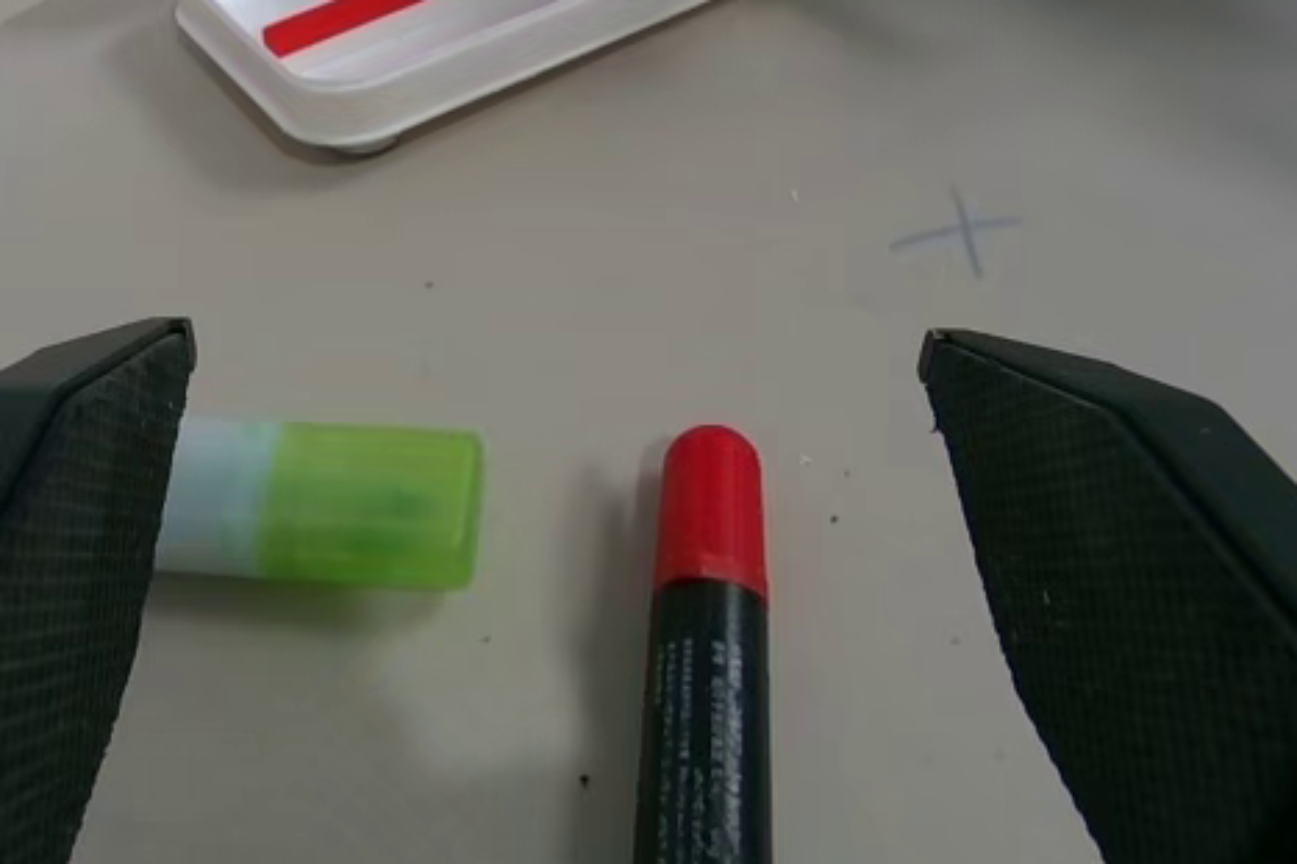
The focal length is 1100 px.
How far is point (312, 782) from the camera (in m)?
0.156
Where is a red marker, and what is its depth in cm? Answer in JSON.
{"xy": [706, 693], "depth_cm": 15.2}
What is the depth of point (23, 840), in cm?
6.7
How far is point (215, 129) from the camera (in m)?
0.260
